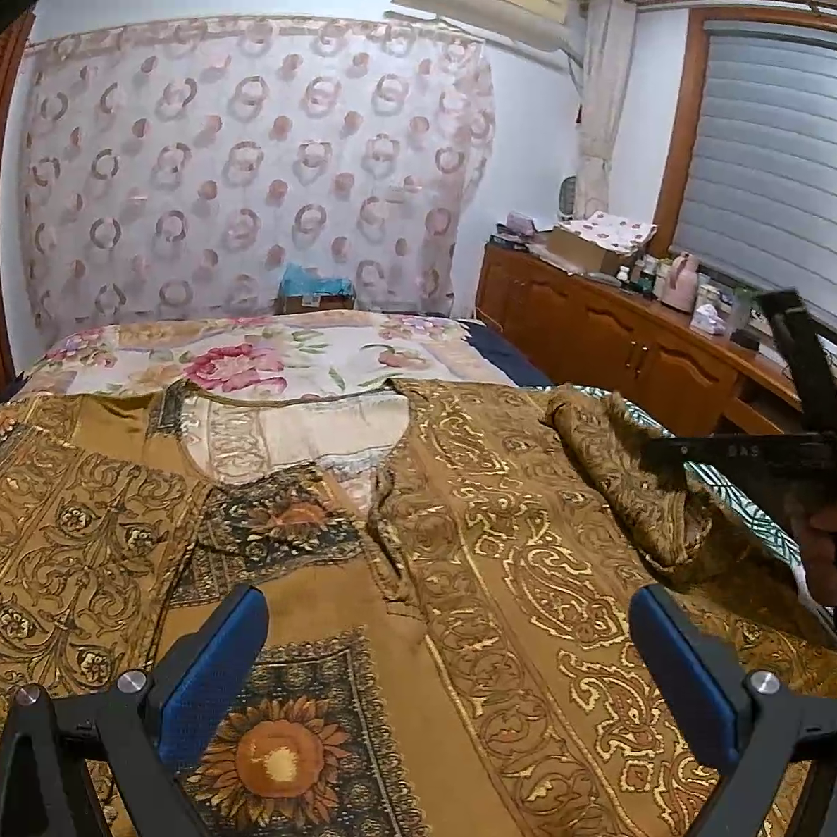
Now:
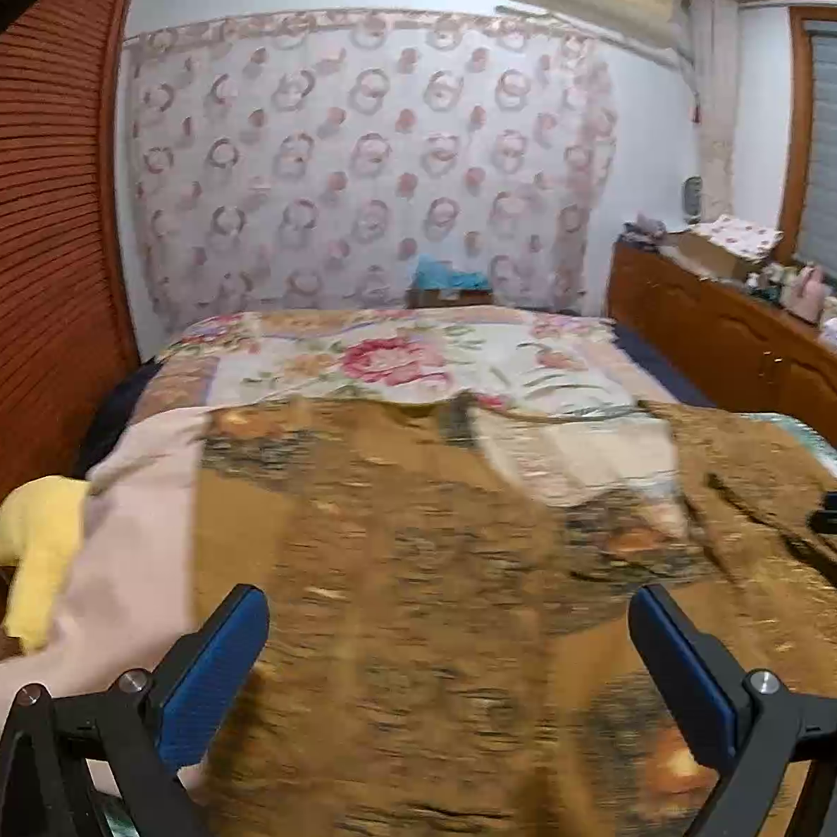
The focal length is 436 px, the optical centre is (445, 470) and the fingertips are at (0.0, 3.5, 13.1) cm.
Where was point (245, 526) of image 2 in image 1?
out of view
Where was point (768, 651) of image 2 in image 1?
[433, 642]
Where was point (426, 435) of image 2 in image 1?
[136, 423]
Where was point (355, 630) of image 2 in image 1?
[2, 578]
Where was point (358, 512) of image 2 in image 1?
[37, 488]
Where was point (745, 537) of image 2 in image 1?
[443, 511]
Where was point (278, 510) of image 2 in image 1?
out of view
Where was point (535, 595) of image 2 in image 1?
[158, 564]
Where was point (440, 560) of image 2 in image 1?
[89, 529]
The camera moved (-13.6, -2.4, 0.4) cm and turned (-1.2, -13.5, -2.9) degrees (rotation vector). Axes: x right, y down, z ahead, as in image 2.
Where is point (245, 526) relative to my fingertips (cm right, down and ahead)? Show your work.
Same point in image 1: out of view, so can't triangulate
Depth ≈ 16.8 cm
Right of the camera ≈ -8.4 cm
Down from the camera ≈ 2.3 cm
From the fingertips = (right, down, depth) - fingertips = (-8.4, 2.3, 16.8) - (0.0, 3.5, 13.1) = (-8.4, -1.2, 3.7) cm
Is that point where the fingertips would close? no
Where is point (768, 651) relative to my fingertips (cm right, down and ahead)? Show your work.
Same point in image 1: (433, 642)
Lens distortion: too large to triangulate
Depth ≈ 16.8 cm
Right of the camera ≈ 17.1 cm
Down from the camera ≈ 9.6 cm
From the fingertips = (right, down, depth) - fingertips = (17.1, 9.6, 16.8) - (0.0, 3.5, 13.1) = (17.1, 6.1, 3.7) cm
Is that point where the fingertips would close? no
